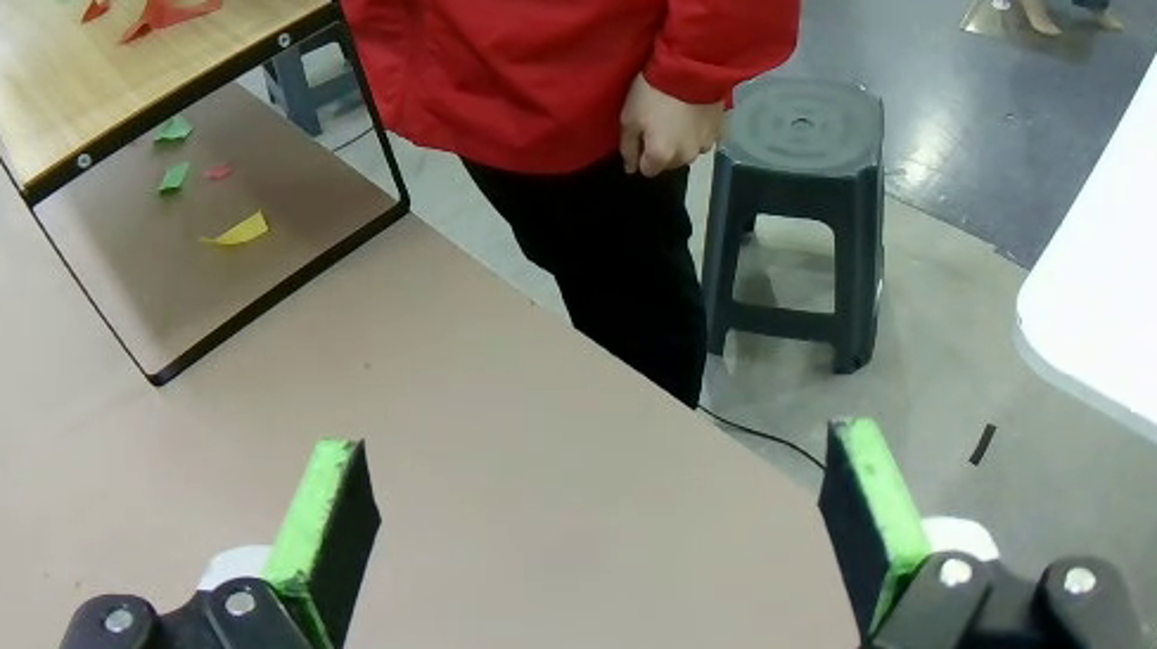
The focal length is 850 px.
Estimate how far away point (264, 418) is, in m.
0.454
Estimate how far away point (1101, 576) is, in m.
0.082
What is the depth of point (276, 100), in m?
2.420
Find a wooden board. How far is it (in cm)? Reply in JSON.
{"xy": [69, 91], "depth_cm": 45.0}
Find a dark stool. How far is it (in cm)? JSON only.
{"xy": [802, 150], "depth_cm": 127.2}
